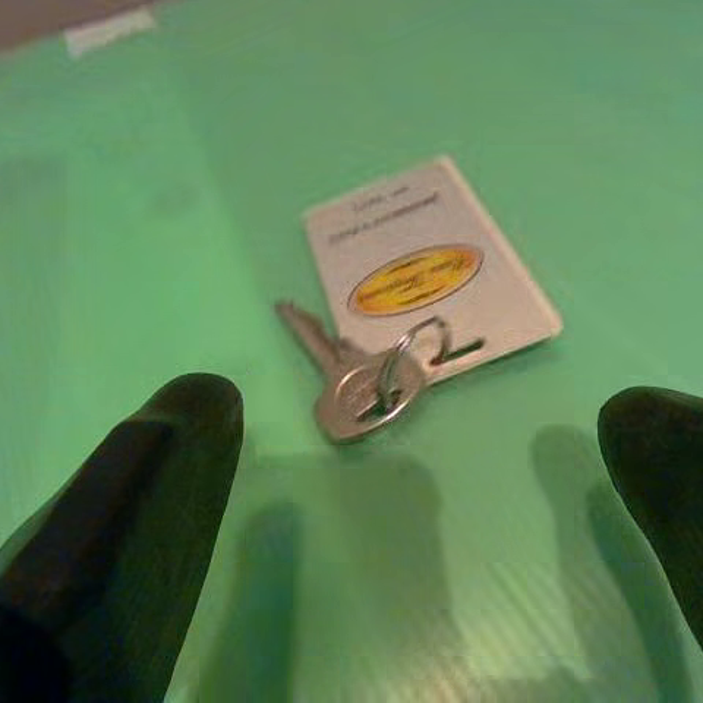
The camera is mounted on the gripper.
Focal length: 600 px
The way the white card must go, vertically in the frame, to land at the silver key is down.
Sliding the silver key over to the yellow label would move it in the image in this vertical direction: up.
